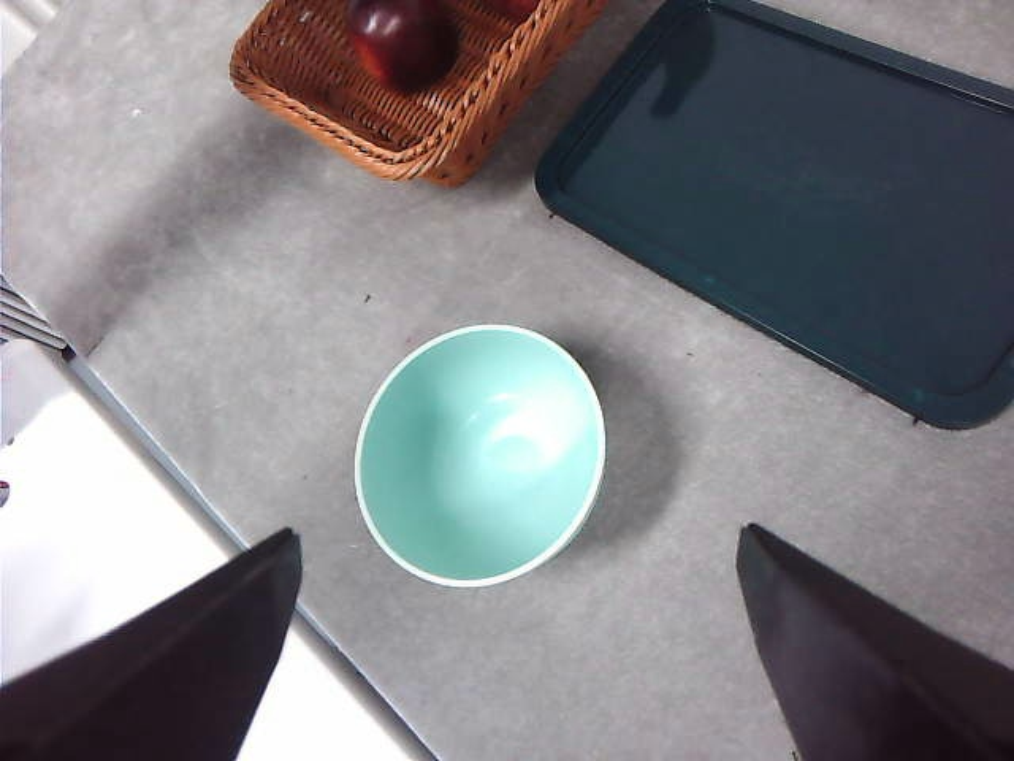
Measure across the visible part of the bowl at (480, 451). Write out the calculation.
True span ~ 12.1 cm
Edge pixels: (480, 325), (480, 585)
Span in pixels = 585 - 325 = 260 px
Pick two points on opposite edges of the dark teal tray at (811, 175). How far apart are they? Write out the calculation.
True span ~ 16.4 cm
Edge pixels: (752, 324), (902, 54)
Span in pixels = sqrt((902 - 752)**2 + (324 - 54)**2) = 309 px
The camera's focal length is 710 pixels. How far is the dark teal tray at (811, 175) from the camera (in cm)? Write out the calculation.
Depth = focal length * true span / span in pixels = 710 * 16.4 / 309 = 37.7 cm
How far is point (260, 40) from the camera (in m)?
0.46
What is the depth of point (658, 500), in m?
0.34
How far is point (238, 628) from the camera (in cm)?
9.9
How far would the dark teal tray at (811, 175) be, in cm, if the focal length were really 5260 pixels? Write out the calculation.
Depth = focal length * true span / span in pixels = 5260 * 16.4 / 309 = 279.2 cm
